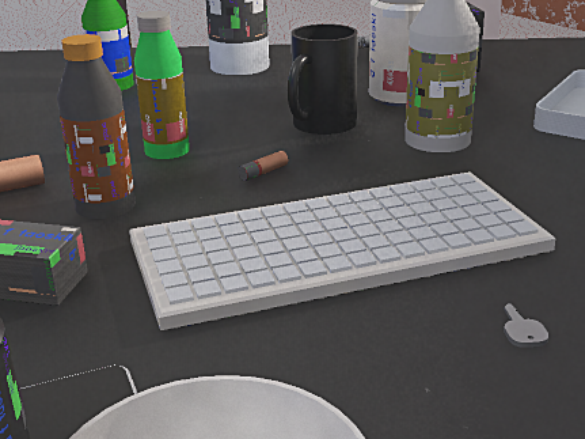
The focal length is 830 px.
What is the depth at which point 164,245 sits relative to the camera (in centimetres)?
61.9

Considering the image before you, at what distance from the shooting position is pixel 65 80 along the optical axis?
65.5 cm

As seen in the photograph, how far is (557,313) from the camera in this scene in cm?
55.5

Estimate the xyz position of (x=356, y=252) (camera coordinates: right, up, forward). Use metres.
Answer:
(0.047, -0.024, 0.604)

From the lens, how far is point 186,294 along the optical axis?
0.557 m

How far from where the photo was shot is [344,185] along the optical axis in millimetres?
744

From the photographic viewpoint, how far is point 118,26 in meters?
0.968

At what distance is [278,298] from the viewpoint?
0.565 metres

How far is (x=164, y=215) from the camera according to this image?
70.0cm
